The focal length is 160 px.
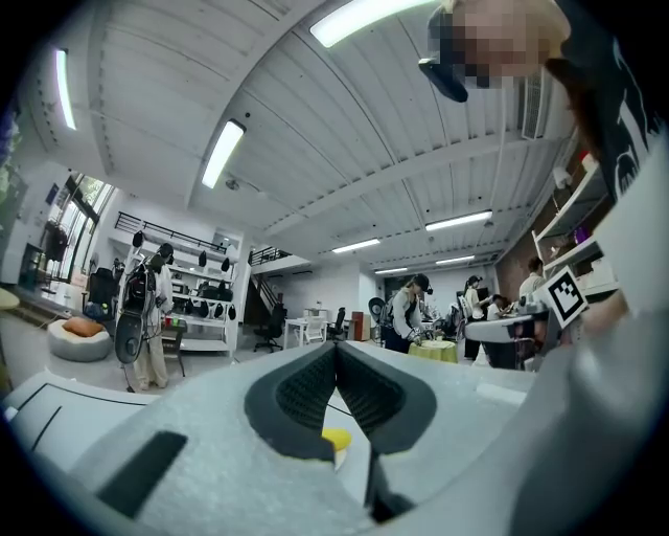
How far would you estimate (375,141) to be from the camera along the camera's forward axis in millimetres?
1611

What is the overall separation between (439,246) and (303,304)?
15.765ft

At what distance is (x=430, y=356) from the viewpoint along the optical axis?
1.311 metres

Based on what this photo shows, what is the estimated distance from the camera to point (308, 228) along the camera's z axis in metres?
3.760

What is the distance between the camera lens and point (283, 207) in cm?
299.2

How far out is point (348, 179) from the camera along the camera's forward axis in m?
2.252

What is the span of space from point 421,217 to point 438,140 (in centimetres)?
176.4

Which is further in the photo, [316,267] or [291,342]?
[316,267]

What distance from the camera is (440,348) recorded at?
1.316m

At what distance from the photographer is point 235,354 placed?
2.627 meters

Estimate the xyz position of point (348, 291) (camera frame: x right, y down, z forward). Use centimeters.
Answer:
(42.3, 86.3, 497.4)

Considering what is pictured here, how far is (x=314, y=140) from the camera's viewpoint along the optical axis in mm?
1639

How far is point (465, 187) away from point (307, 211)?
2855mm

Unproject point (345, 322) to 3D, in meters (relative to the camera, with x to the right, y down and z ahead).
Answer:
(0.332, 1.921, 4.996)

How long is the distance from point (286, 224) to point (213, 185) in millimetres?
1707

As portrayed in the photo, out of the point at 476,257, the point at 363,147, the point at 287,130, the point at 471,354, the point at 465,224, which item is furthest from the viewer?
the point at 476,257

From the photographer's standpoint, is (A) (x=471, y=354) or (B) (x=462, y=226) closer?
(A) (x=471, y=354)

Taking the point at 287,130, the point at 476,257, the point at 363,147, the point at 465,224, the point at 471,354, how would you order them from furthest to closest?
the point at 476,257
the point at 465,224
the point at 471,354
the point at 363,147
the point at 287,130

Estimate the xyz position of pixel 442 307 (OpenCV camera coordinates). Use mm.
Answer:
(3498, 1395, 4485)

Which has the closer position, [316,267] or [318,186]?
[318,186]

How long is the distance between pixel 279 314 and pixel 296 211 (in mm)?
2427

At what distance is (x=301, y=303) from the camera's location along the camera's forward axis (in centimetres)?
543.6

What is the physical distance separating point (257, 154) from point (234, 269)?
8.023 feet
